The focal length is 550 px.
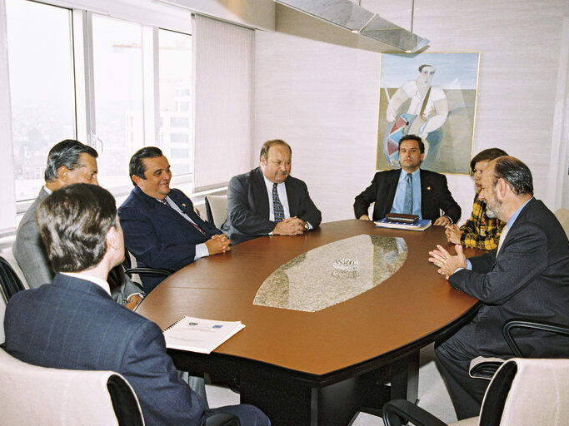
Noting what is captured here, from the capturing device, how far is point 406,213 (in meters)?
4.63

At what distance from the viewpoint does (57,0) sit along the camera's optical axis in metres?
4.05

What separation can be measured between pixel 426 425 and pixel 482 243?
207 centimetres

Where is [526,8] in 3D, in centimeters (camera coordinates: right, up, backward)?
(234, 198, -531)

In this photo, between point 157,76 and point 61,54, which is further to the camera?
point 157,76

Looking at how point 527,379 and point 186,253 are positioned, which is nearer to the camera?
point 527,379

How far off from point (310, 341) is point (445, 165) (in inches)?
168

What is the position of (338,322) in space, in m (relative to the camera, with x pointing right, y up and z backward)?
(0.21, -0.42, -2.13)

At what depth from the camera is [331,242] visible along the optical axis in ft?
11.9

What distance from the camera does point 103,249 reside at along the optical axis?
1562mm

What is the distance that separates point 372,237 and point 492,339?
1.38 m

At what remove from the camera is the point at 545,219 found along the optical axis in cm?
251

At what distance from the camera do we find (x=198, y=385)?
9.03 feet

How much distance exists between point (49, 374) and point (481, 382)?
193cm

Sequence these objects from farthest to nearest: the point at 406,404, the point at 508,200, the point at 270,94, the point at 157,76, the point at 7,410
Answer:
the point at 270,94 → the point at 157,76 → the point at 508,200 → the point at 406,404 → the point at 7,410

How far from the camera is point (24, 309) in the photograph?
1.52 meters

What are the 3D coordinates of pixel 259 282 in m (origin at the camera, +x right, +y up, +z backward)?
(-0.12, -0.33, -2.64)

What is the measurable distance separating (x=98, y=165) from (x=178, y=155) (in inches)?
48.4

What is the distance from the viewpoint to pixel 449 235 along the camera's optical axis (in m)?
3.64

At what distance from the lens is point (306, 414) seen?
84.7 inches

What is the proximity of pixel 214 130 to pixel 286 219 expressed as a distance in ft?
7.16

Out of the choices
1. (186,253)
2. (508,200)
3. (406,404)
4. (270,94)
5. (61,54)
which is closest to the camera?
(406,404)
